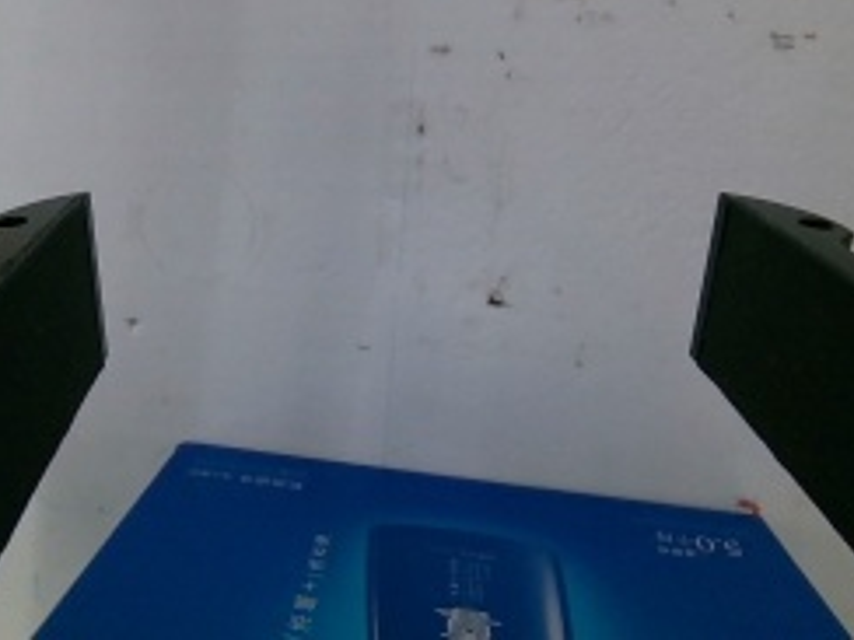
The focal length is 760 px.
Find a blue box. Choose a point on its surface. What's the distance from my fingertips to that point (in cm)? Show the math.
Where the fingertips would meet: at (397, 271), depth ~ 11.4 cm
Blue box: at (278, 547), depth ~ 26.5 cm
Forward = object depth - fingertip depth = 26.5 - 11.4 = 15.1 cm
Right of the fingertips ~ -2.9 cm
Down from the fingertips ~ 10.7 cm
Straight-line distance = sqrt(forward**2 + right**2 + down**2) = sqrt(15.1**2 + (-2.9)**2 + 10.7**2) = 18.7 cm
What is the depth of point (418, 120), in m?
0.300
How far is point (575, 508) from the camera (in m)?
0.305
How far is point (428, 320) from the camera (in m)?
0.313
